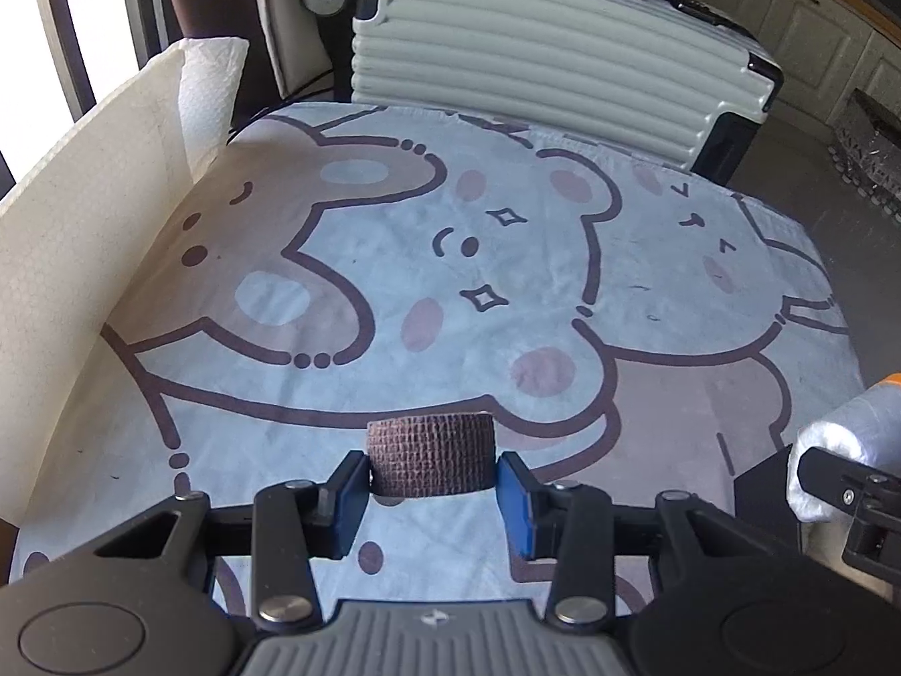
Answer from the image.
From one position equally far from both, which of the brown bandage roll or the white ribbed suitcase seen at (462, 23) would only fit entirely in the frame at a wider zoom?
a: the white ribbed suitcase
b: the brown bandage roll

a

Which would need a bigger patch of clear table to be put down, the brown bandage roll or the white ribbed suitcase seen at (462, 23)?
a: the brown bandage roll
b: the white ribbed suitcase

b

